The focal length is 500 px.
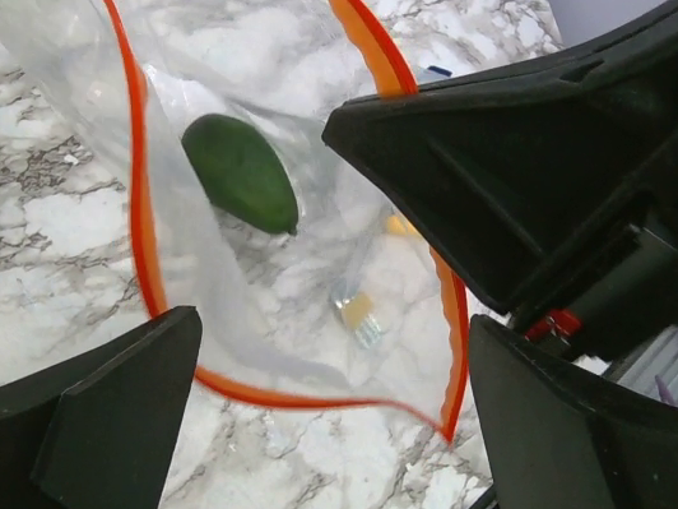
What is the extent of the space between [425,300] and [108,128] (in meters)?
0.302

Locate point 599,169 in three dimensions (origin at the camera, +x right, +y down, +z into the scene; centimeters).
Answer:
(6.0, -2.0, 11.4)

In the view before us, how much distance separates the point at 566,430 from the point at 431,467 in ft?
1.332

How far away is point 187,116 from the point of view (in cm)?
38.0

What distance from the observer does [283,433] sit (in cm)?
37.8

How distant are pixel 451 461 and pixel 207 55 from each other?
413mm

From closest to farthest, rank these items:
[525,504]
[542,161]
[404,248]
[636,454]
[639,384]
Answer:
[636,454], [525,504], [542,161], [404,248], [639,384]

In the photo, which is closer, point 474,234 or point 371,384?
point 474,234

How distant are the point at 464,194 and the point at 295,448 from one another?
0.302m

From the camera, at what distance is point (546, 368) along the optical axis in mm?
97

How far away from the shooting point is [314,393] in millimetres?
397

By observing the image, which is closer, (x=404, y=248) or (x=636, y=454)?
(x=636, y=454)

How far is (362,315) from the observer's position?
433mm

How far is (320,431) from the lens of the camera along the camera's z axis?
39.5cm

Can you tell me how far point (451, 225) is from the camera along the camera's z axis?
0.144m

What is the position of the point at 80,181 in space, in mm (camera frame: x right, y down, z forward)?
(-171, -48, 333)

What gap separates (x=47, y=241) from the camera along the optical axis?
1.039 feet

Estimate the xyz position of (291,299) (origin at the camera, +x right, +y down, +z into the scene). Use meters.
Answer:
(-0.038, 0.036, 0.400)

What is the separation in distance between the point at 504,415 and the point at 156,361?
0.269ft

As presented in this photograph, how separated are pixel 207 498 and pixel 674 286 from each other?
0.331 metres

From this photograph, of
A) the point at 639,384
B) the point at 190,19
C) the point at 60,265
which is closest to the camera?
the point at 60,265

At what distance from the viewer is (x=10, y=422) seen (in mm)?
70

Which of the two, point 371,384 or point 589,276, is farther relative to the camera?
point 371,384
